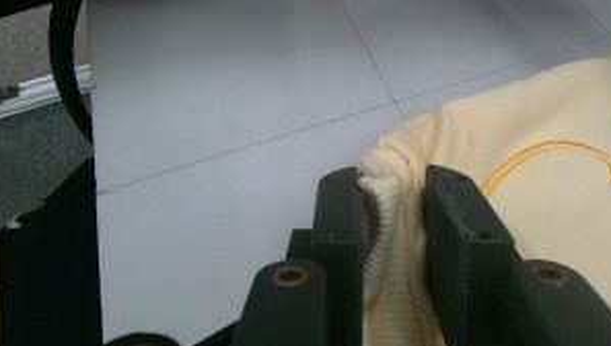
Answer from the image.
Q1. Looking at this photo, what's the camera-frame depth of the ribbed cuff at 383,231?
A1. approx. 0.092 metres

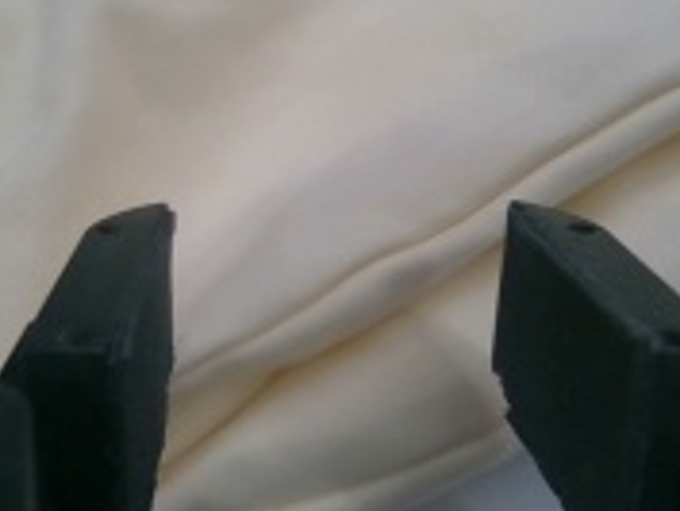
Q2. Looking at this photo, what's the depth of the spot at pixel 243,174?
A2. approx. 0.156 metres

